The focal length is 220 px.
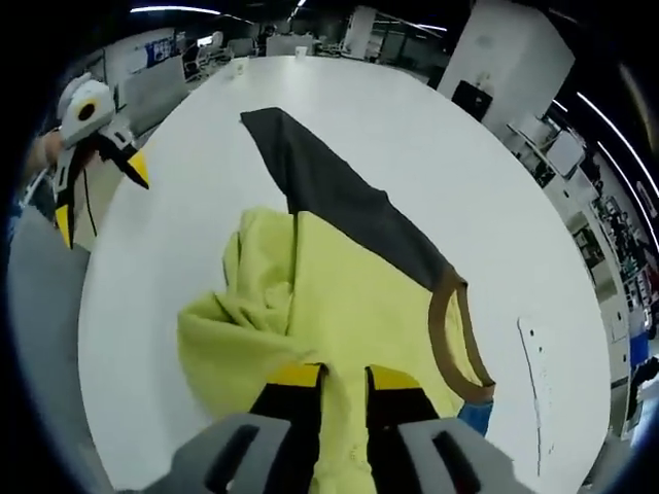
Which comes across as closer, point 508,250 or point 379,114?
point 508,250

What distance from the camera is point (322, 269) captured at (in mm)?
184

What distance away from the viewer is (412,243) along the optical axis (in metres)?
0.225

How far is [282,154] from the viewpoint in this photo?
0.251 m

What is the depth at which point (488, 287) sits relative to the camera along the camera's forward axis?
226 mm

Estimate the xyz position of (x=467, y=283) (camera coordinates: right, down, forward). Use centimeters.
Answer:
(14.1, 2.2, 21.4)

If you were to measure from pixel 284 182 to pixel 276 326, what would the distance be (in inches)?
6.42

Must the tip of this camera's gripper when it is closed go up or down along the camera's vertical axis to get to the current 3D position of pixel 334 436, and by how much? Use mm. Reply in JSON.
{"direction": "down", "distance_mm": 70}

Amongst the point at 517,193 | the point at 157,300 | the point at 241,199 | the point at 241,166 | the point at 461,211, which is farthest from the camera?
the point at 517,193

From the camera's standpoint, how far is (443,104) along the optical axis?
0.633 metres

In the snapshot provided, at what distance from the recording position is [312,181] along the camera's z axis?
242 mm

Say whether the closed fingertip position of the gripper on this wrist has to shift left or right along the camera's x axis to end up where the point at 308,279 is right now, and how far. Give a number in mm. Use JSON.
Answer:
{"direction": "left", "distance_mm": 38}

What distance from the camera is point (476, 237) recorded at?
26.3cm

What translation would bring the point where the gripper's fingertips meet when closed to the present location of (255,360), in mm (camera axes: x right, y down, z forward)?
(-70, 11, 2)

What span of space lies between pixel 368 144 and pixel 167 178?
1.060 feet

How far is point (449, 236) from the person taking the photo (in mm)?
252

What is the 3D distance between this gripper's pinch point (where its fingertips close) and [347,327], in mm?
38

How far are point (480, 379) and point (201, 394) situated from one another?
25.4 centimetres

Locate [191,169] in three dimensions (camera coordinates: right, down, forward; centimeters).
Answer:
(-21.6, -13.6, 23.5)

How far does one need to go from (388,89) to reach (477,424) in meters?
0.888

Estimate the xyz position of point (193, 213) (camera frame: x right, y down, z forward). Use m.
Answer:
(-0.168, -0.057, 0.200)

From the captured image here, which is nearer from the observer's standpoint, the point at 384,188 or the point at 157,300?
the point at 157,300

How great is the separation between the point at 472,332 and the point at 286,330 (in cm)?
18.2

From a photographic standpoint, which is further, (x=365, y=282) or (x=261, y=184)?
(x=261, y=184)

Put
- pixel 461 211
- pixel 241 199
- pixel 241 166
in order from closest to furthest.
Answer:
pixel 241 199
pixel 241 166
pixel 461 211

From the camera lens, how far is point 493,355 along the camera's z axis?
18.4 cm
